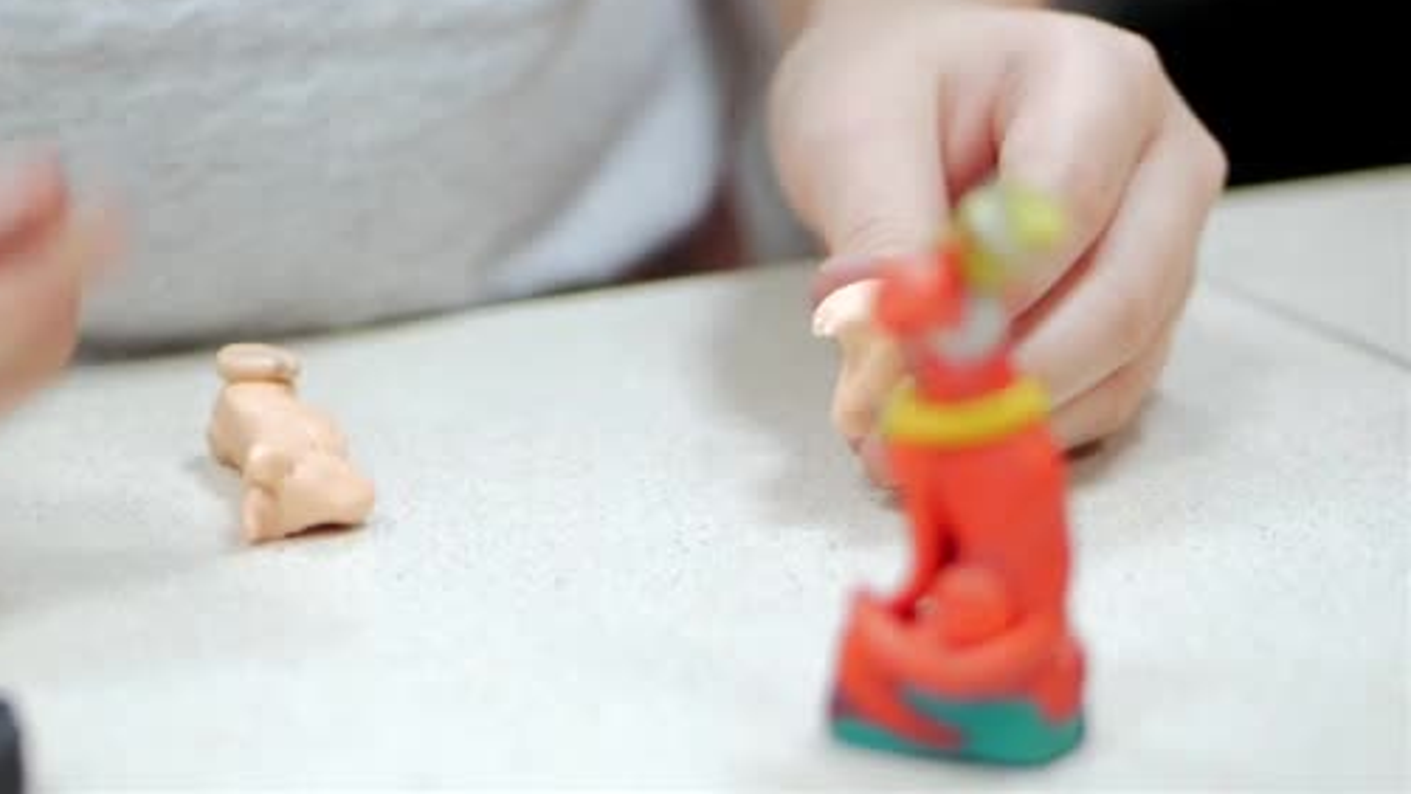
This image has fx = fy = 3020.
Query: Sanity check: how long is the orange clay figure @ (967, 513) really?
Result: Roughly 8.2 cm at its longest.
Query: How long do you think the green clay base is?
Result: 3.7 cm, roughly.
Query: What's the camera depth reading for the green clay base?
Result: The green clay base sits about 44.9 cm away.
